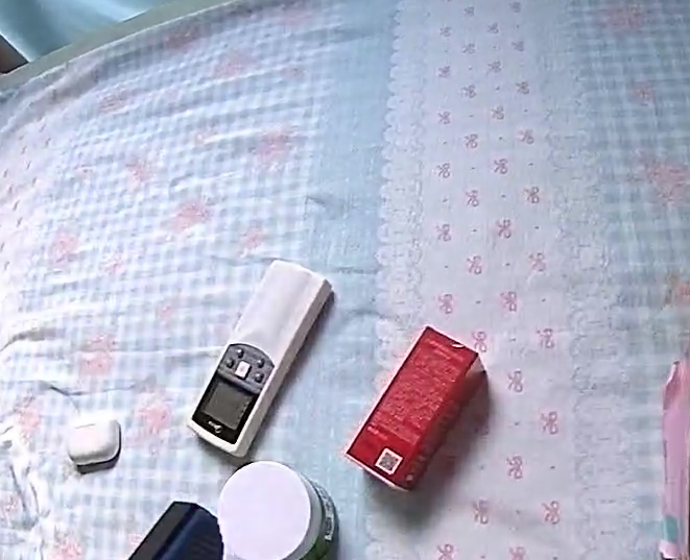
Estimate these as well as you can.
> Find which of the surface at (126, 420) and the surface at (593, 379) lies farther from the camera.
The surface at (126, 420)
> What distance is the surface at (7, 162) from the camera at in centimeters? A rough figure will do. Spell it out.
Eighty-one centimetres
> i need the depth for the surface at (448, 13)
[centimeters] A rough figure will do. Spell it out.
Sixty-three centimetres
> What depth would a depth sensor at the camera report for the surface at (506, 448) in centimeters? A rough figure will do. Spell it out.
Forty-one centimetres
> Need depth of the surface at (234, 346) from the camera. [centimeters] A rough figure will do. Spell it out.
Fifty-one centimetres
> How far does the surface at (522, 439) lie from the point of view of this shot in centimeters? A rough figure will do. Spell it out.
Forty-one centimetres
